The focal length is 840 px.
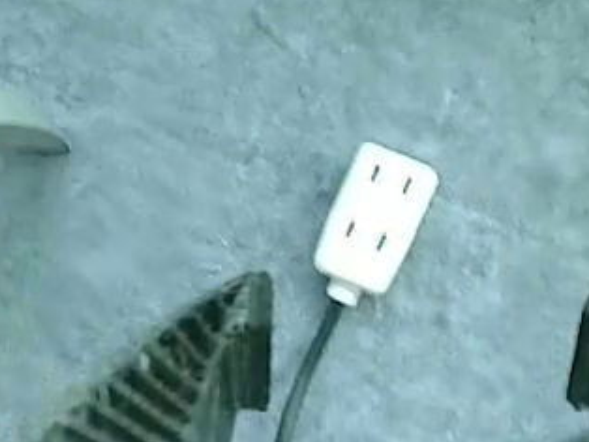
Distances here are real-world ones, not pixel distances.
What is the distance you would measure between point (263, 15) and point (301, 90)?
0.034 meters

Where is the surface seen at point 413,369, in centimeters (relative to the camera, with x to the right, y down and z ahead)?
(4.3, 5.3, 30.6)

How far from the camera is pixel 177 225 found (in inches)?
12.68

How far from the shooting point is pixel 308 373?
0.307 m

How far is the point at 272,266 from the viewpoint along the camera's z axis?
1.036 feet

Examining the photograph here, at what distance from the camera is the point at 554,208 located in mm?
302

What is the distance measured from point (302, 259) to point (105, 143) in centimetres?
8.9

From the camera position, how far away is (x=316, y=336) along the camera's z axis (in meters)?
0.307

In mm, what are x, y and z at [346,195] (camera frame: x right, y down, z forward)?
(18, -9, 298)

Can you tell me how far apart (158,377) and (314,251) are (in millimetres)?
211

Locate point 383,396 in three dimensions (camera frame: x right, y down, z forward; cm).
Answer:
(3.2, 6.2, 30.7)

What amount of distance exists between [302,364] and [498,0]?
0.502 feet

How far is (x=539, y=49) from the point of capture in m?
0.307

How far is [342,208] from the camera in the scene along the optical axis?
298 millimetres

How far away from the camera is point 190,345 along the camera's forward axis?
0.363ft

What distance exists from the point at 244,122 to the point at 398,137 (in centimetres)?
5.9

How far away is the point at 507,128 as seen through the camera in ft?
1.004

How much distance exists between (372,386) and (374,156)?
8.2 centimetres
